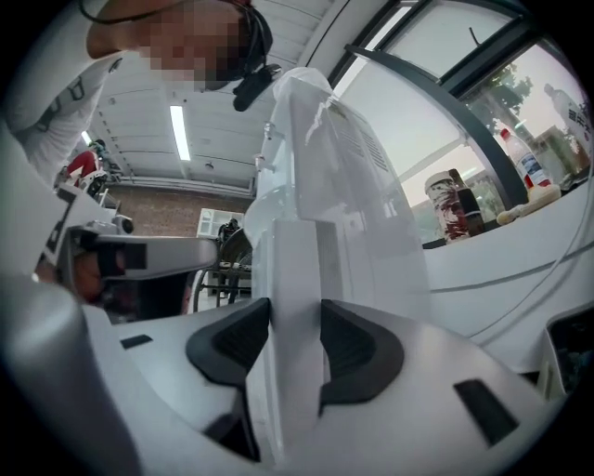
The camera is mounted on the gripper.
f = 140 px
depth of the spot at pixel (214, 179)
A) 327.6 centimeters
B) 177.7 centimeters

A) 327.6 centimeters

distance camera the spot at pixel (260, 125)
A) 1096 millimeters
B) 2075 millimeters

B) 2075 millimeters

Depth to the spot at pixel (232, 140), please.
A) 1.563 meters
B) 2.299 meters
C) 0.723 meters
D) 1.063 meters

B) 2.299 meters

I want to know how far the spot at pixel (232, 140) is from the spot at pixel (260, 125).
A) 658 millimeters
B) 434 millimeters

A) 658 millimeters

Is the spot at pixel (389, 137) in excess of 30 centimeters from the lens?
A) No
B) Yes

B) Yes

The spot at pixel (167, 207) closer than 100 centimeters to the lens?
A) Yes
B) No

B) No

